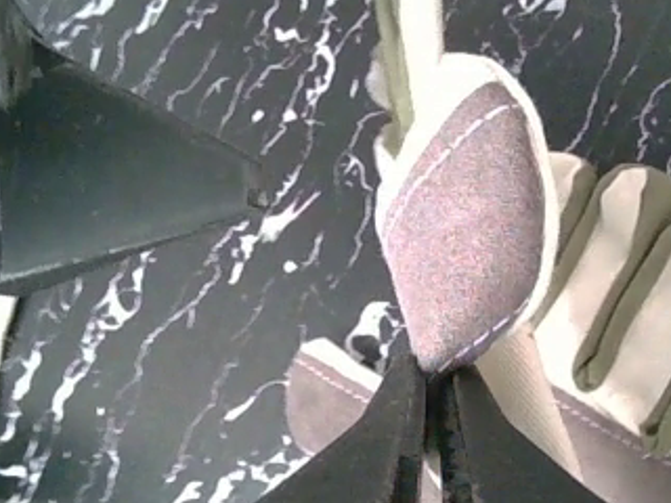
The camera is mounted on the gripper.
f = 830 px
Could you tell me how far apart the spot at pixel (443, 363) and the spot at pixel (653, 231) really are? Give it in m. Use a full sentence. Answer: As the crow flies, the spot at pixel (443, 363) to the spot at pixel (653, 231) is 0.207 m.
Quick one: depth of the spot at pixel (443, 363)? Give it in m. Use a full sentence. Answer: Measured from the camera, the spot at pixel (443, 363) is 0.128 m away.
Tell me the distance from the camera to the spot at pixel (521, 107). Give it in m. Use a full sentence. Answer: The spot at pixel (521, 107) is at a depth of 0.117 m.
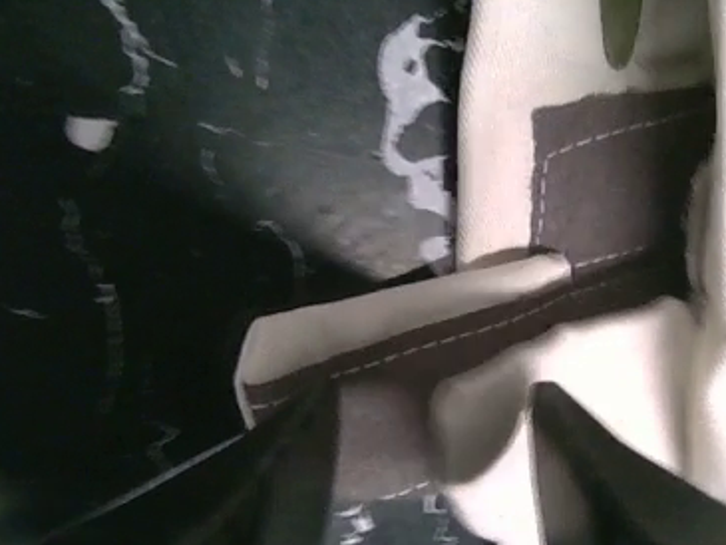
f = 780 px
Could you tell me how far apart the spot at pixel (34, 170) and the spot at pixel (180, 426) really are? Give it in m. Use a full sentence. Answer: As the crow flies, the spot at pixel (34, 170) to the spot at pixel (180, 426) is 0.052 m.
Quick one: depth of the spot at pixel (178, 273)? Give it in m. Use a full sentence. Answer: Measured from the camera, the spot at pixel (178, 273) is 0.135 m away.
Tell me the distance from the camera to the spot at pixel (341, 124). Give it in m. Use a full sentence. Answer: The spot at pixel (341, 124) is at a depth of 0.141 m.
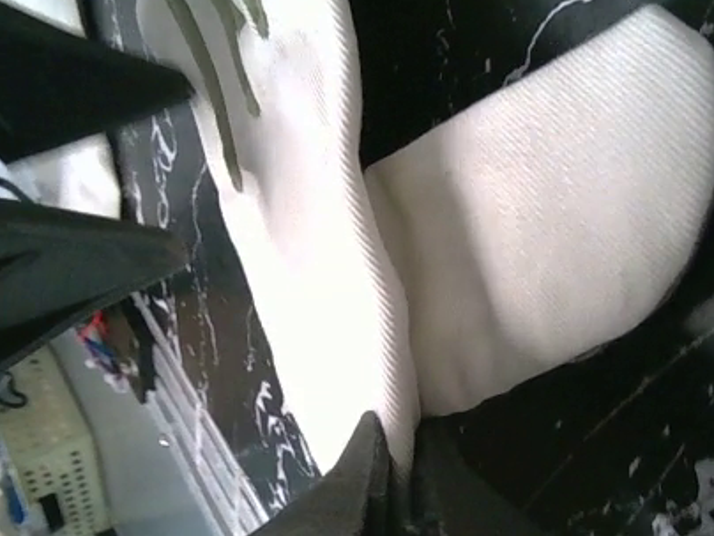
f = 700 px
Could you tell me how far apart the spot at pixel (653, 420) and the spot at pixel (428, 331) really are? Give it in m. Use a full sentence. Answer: As the crow flies, the spot at pixel (653, 420) to the spot at pixel (428, 331) is 0.044 m.
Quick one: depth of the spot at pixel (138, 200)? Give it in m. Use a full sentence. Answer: Measured from the camera, the spot at pixel (138, 200) is 0.370 m away.
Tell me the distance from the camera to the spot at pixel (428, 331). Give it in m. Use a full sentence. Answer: The spot at pixel (428, 331) is at a depth of 0.128 m.
